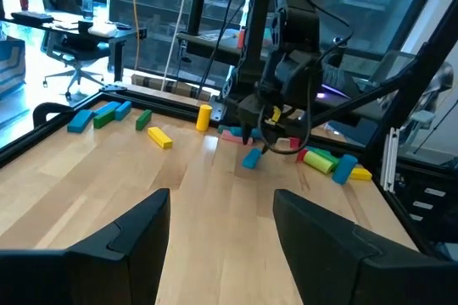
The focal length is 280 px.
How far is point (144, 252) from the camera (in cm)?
7.0
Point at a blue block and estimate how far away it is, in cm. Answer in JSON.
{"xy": [123, 109], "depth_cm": 66.1}
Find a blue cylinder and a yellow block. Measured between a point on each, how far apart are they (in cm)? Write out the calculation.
Blue cylinder: at (349, 161), depth ≈ 56.6 cm
Yellow block: at (157, 135), depth ≈ 59.8 cm
Offset in the image plane ≈ 40.7 cm
Depth offset = 59.8 − 56.6 = 3.2 cm
Straight-line distance = √(offset in the image plane² + depth offset²) = √(40.7² + 3.2²) = 40.8 cm
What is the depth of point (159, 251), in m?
0.09
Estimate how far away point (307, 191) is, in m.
0.54
